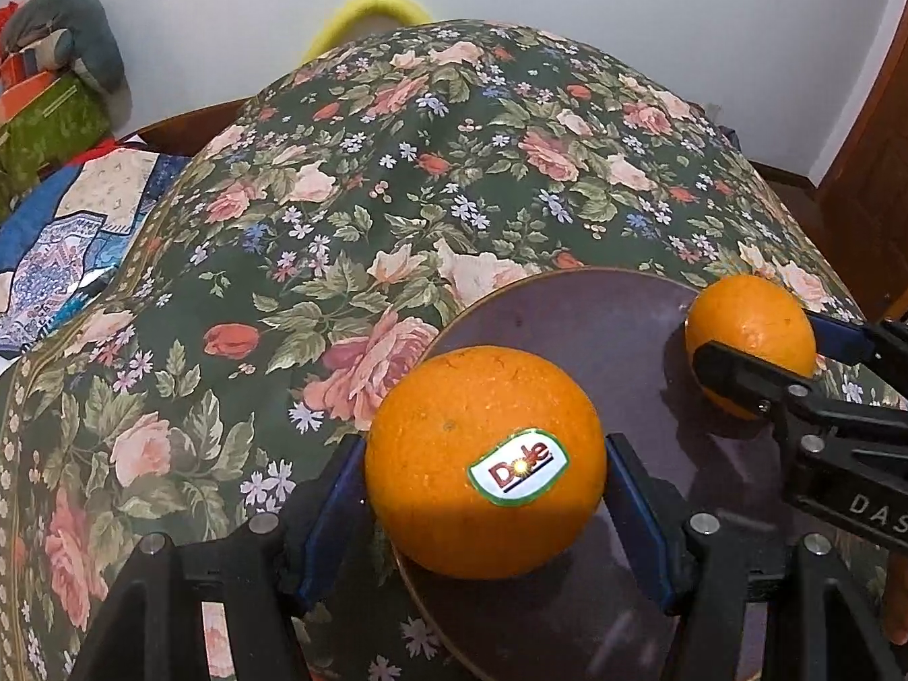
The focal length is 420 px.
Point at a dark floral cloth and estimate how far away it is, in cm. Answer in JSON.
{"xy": [416, 172], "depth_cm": 26.3}
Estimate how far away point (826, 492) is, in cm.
7.7
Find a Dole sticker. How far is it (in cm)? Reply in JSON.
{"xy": [528, 461], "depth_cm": 8.8}
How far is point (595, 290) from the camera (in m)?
0.193
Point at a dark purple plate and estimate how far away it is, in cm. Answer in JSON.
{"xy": [566, 637], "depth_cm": 10.9}
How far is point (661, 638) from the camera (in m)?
0.108
